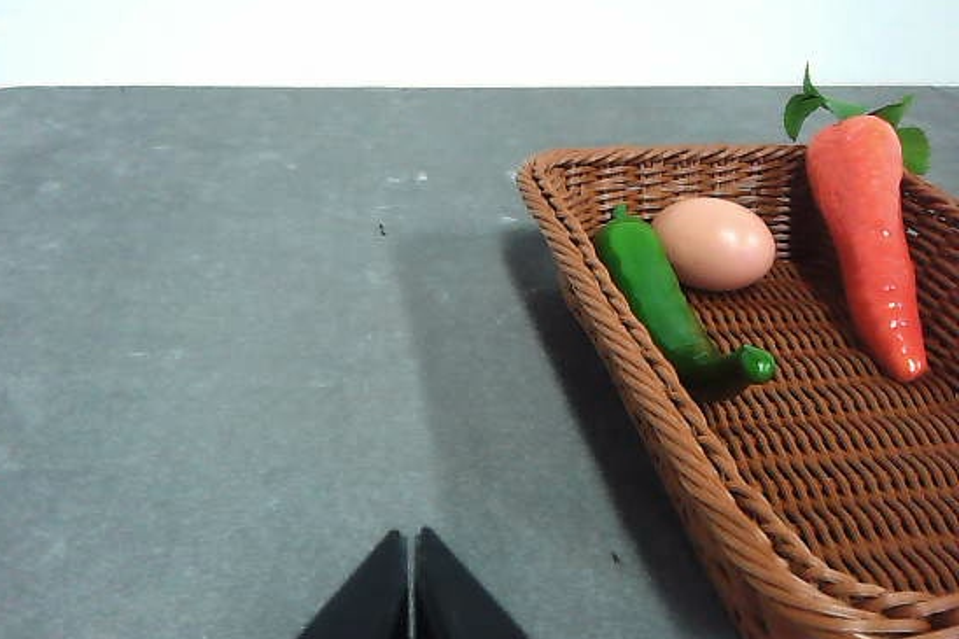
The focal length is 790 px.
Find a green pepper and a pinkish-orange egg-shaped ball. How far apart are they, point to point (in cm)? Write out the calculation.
Green pepper: at (662, 294), depth ≈ 33.5 cm
Pinkish-orange egg-shaped ball: at (714, 242), depth ≈ 36.6 cm
Difference across the image ≈ 4.3 cm
Depth difference = 36.6 − 33.5 = 3.1 cm
Total distance = √(difference across the image² + depth difference²) = √(4.3² + 3.1²) = 5.3 cm
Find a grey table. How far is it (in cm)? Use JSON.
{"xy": [156, 379], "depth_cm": 34.1}
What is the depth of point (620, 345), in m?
0.26
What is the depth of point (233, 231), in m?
0.46
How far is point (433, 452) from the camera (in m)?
0.31
